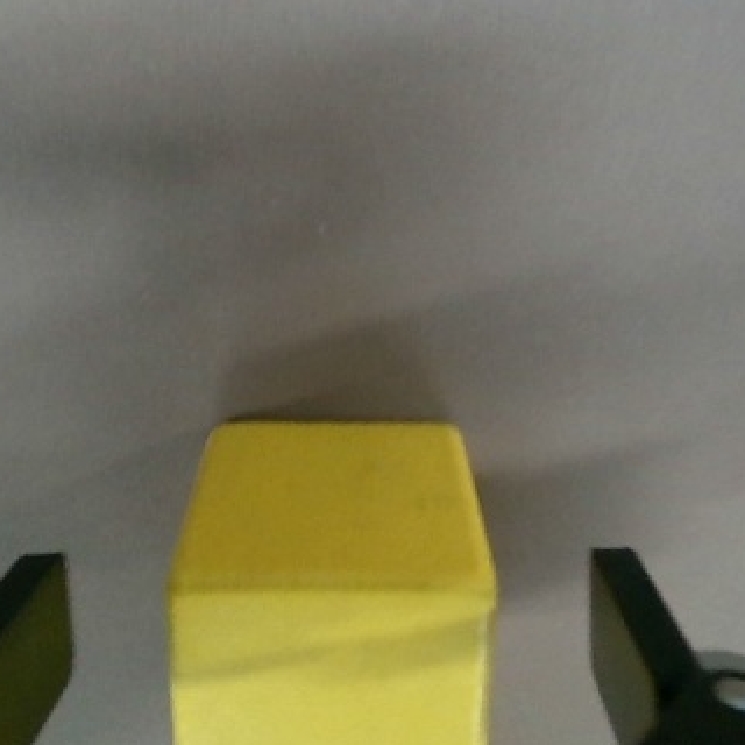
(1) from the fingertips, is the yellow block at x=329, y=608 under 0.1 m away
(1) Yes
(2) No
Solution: (1)
